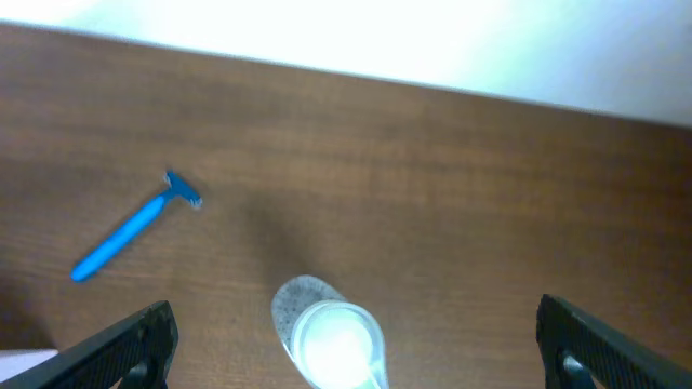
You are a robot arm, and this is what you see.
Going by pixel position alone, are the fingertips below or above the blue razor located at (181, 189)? Below.
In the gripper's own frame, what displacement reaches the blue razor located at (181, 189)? 14.5 centimeters left, then 5.4 centimeters down, then 21.2 centimeters forward.
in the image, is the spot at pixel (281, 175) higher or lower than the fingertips Higher.
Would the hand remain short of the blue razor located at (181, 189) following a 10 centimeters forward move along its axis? Yes.
